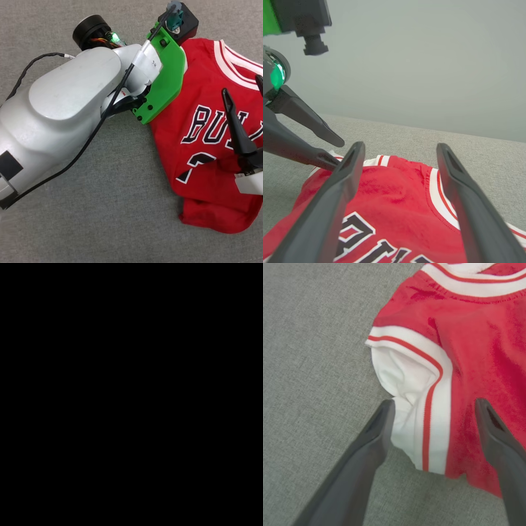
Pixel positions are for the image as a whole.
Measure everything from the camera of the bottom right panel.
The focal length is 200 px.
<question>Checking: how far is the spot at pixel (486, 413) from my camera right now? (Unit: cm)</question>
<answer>8.6 centimeters</answer>
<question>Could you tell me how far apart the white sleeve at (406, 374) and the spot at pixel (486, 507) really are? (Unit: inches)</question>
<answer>4.6 inches</answer>
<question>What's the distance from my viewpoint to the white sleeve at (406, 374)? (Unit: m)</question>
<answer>0.140 meters</answer>
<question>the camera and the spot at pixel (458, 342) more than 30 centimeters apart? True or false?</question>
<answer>False</answer>
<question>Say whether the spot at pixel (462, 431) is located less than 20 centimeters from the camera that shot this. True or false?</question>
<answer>True</answer>
